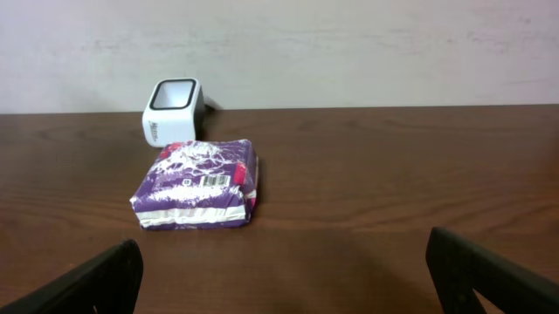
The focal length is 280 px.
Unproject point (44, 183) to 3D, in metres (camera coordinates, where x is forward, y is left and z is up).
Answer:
(0.422, 0.350, -0.042)

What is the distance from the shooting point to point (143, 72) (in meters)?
0.595

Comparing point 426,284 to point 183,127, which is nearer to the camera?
point 426,284

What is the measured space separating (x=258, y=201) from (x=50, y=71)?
57.9 centimetres

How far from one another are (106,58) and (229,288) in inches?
21.71

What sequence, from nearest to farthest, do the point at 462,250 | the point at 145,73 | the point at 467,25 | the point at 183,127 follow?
1. the point at 462,250
2. the point at 183,127
3. the point at 467,25
4. the point at 145,73

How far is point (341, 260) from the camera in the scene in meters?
0.284

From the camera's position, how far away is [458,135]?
1.588 ft

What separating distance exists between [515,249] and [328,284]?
0.195 m

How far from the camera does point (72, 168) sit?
453mm

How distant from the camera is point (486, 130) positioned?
1.622 ft

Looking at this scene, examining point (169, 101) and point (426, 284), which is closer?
point (426, 284)

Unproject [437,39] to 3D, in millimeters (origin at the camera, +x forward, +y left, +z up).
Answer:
(525, -299, 217)

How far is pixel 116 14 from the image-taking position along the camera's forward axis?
1.762ft

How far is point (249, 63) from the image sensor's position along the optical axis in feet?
1.870

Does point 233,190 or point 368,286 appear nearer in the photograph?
point 368,286

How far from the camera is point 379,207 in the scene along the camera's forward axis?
1.133 feet

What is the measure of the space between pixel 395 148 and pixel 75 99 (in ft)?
2.246

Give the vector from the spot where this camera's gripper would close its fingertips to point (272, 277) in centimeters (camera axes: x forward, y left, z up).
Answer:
(17.7, 0.4, -8.2)

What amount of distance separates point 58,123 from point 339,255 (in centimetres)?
64.6

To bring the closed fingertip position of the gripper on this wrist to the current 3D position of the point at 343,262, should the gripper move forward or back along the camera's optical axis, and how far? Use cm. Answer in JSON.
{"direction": "forward", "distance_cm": 18.7}

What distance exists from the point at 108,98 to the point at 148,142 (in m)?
0.238

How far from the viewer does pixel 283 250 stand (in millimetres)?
298

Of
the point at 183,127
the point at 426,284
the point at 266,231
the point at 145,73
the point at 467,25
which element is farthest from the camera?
the point at 145,73

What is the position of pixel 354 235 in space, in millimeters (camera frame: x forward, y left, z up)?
(309, -84, -87)

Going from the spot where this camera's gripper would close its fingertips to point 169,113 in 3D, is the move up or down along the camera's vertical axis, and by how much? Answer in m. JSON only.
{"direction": "up", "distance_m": 0.105}

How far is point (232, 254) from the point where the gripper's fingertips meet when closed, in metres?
0.218
